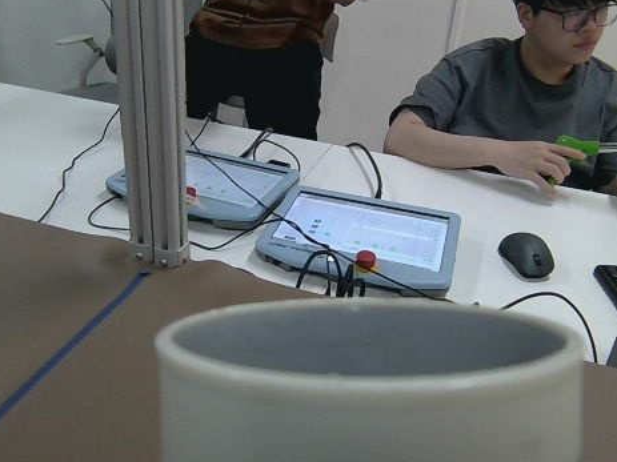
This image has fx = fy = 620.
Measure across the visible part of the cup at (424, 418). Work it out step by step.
Actual size ≈ 7.5 cm
Opposite edges: (161, 418), (580, 418)
Apparent size = 580 − 161 = 419 px
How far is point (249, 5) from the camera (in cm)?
165.3
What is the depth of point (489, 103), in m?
1.378
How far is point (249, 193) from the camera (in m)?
1.077
